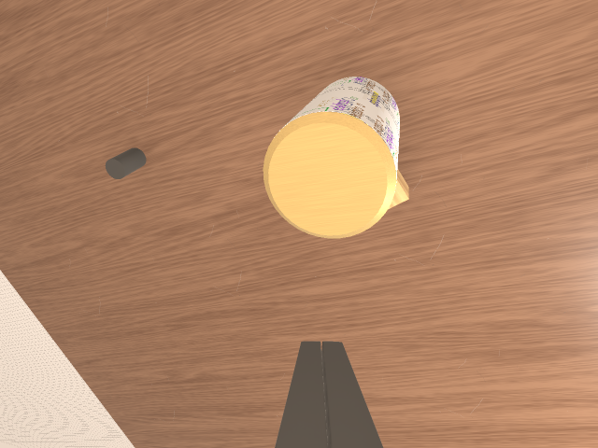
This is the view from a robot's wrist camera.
Between the can at column 336, row 160 and the cap at column 125, row 163, the nearer to the camera turns out to be the can.
From the cap at column 125, row 163 to the can at column 336, row 160 it is 21.7 cm.
Of the surface at column 550, row 408 and the surface at column 79, row 3, the one sitting further away is the surface at column 550, row 408.
